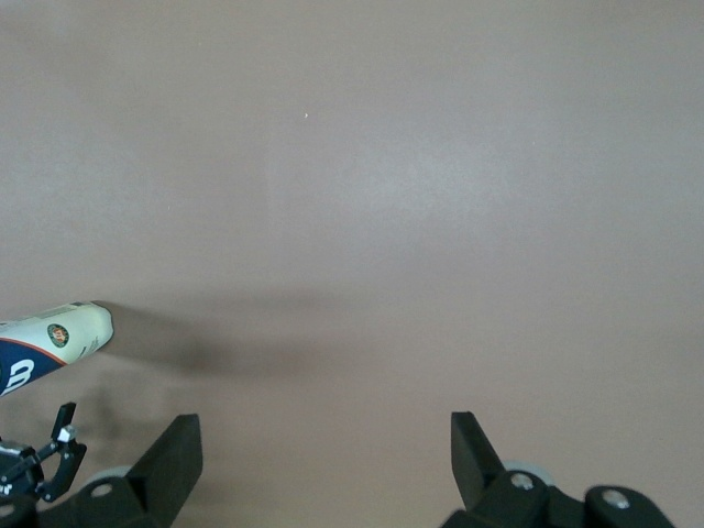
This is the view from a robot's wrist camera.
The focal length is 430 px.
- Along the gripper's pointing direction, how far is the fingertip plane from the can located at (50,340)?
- 0.280m
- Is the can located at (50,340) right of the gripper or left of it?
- left
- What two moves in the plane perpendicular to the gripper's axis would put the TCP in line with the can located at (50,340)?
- 0.308m left, 0.052m down
